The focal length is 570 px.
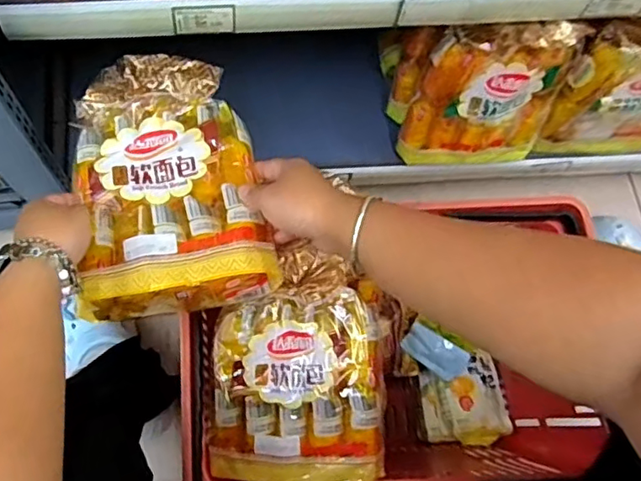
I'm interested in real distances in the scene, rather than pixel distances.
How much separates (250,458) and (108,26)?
1.576 feet

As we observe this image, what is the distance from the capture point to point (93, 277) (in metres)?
0.471

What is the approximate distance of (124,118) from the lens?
537mm

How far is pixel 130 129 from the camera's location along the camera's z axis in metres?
0.537

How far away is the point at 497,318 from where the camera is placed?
0.356 m

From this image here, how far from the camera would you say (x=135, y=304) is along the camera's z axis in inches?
19.62

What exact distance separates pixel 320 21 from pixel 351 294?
28.9cm

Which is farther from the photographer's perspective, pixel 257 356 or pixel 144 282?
pixel 257 356

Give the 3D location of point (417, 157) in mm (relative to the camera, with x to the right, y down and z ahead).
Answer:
(127, -116, 835)

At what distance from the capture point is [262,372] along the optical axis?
598mm

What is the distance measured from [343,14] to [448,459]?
58.5 centimetres

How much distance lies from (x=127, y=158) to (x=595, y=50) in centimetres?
58.3

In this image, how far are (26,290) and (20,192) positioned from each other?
446mm

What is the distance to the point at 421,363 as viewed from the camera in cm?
82.3

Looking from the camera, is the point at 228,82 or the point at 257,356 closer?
the point at 257,356

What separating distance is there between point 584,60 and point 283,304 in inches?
19.07

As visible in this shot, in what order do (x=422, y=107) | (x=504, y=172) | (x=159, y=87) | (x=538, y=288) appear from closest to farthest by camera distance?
(x=538, y=288), (x=159, y=87), (x=422, y=107), (x=504, y=172)

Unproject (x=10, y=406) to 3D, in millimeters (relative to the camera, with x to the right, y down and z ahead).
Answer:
(-175, 94, 292)

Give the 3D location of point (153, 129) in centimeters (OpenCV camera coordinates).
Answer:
(-16.7, -10.8, 53.9)

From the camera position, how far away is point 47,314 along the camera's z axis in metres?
0.368

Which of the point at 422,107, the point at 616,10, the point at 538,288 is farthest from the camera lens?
the point at 422,107

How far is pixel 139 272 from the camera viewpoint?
1.562ft

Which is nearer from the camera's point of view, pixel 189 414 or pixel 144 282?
pixel 144 282
